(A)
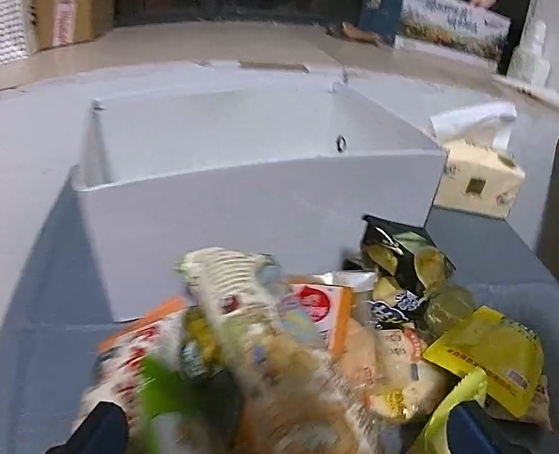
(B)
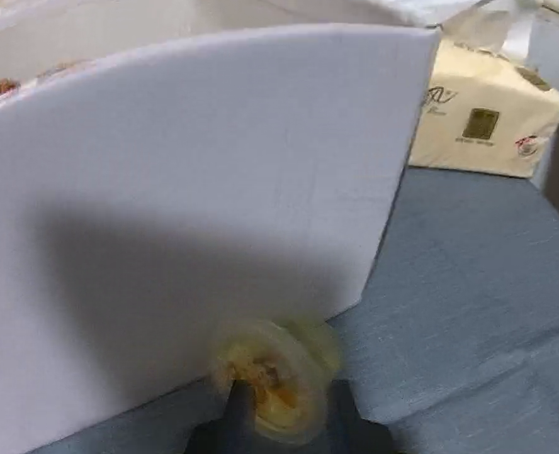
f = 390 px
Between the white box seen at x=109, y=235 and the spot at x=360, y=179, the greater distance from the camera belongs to the spot at x=360, y=179.
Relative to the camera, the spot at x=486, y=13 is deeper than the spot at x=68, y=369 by 10.2 centimeters.
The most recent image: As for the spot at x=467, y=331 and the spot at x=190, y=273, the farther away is the spot at x=467, y=331.
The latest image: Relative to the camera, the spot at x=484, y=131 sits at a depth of 22.1 centimeters.
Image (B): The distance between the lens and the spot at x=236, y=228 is 9.4 centimeters.
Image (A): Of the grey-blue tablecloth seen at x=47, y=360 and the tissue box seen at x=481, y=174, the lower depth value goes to the grey-blue tablecloth.
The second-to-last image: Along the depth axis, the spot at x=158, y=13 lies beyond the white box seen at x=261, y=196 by 61.2 centimeters.
